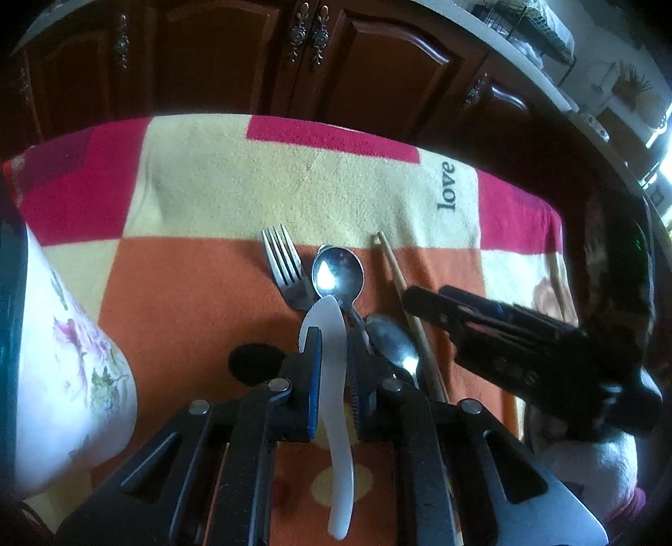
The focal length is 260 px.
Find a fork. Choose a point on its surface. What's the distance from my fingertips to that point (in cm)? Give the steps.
Where the fingertips would meet: pixel (331, 342), depth: about 13.1 cm
Fork: pixel (285, 266), depth: about 18.1 cm
Ahead = object depth - fingertip depth = 18.1 - 13.1 = 5.0 cm
Right of the fingertips: about -3.2 cm
Down from the fingertips: about -4.1 cm
Straight-line distance = sqrt(ahead^2 + right^2 + down^2) = sqrt(5.0^2 + (-3.2)^2 + (-4.1)^2) = 7.2 cm
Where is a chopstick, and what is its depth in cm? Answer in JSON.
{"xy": [437, 389], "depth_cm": 15.8}
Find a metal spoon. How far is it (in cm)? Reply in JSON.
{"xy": [388, 338], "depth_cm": 17.1}
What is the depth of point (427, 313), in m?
0.147
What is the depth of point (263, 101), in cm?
48.3
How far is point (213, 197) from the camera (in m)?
0.180
